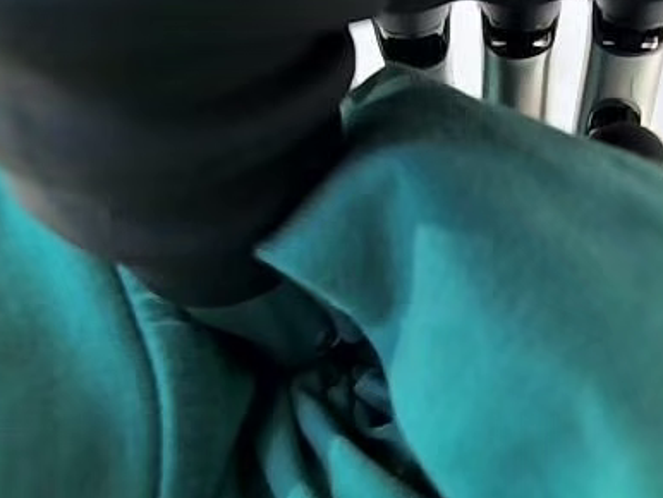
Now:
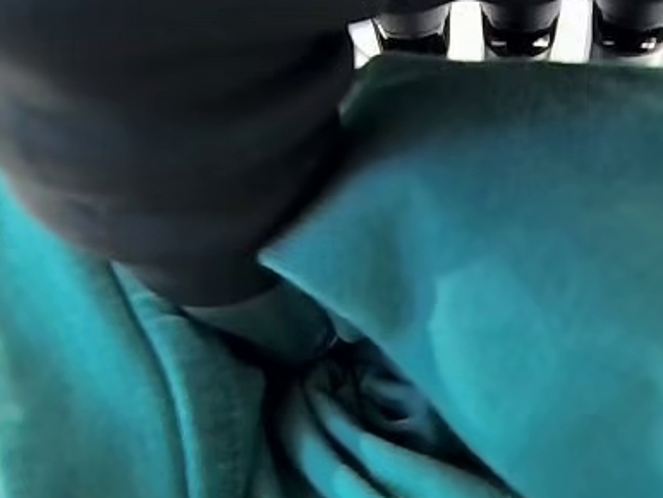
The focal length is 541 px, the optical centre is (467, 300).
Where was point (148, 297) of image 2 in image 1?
moved
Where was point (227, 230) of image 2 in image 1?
on the gripper
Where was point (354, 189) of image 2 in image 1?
moved
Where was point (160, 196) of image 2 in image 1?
on the gripper
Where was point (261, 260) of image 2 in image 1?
on the gripper
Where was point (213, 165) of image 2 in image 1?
on the gripper
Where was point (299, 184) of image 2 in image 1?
on the gripper
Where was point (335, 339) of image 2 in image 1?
on the gripper
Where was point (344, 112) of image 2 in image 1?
on the gripper
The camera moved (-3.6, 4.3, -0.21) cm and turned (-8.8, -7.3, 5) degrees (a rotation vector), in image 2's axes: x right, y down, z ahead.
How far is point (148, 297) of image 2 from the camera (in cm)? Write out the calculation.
In image 1: it moved, so can't triangulate
Depth by eye ≈ 7.7 cm
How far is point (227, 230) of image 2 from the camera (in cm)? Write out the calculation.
In image 1: it moves with the camera, so can't triangulate
Depth by eye ≈ 6.5 cm
